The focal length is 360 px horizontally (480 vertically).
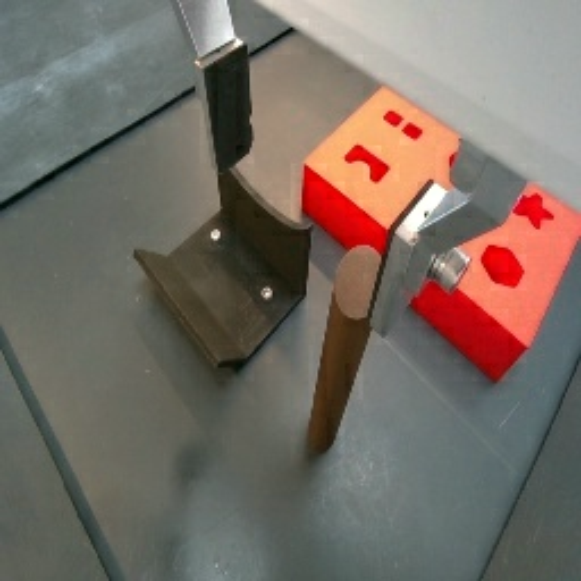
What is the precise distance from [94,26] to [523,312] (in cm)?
51.7

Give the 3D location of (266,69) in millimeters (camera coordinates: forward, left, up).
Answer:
(518, 25, 244)

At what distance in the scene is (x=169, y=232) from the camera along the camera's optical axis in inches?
14.96

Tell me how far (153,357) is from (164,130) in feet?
0.809

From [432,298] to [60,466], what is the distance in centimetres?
32.7

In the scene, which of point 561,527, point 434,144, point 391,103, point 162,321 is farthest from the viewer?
point 391,103

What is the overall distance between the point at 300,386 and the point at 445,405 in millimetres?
124

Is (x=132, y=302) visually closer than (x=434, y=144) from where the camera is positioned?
Yes

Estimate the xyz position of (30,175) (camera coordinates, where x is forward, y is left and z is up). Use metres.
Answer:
(0.401, 0.290, 0.098)

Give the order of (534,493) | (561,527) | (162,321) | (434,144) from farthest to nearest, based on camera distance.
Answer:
(434,144) → (162,321) → (534,493) → (561,527)

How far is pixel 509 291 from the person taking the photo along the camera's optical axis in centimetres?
29.1

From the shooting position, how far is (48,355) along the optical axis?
0.315 m

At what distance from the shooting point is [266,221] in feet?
1.059

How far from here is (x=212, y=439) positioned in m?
0.286

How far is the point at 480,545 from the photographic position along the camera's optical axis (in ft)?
0.838

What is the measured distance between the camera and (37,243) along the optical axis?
370 millimetres

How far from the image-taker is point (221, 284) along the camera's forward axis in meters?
0.343

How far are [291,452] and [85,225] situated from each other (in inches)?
11.27

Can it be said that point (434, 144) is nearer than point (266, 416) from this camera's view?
No

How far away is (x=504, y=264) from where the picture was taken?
31.7 cm

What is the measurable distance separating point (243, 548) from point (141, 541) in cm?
7.4

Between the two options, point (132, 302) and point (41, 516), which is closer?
point (41, 516)

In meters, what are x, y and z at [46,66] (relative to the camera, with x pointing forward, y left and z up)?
(0.408, 0.276, 0.195)
